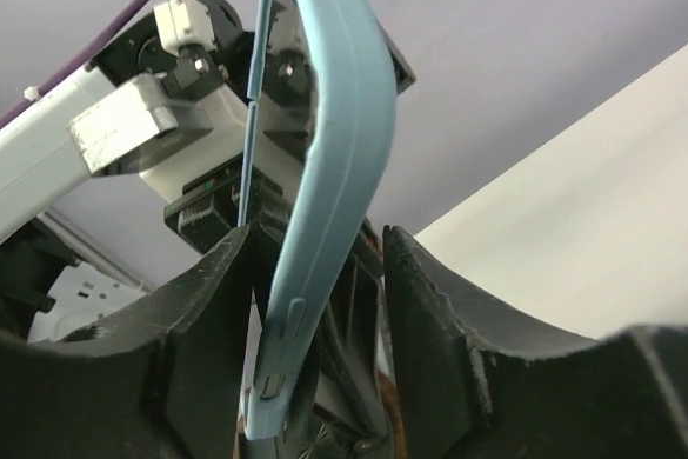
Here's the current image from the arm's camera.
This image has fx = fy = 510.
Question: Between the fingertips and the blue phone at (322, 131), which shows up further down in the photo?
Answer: The fingertips

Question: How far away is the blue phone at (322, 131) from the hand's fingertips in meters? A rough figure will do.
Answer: Approximately 0.08 m

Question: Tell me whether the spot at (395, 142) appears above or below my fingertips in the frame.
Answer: Above

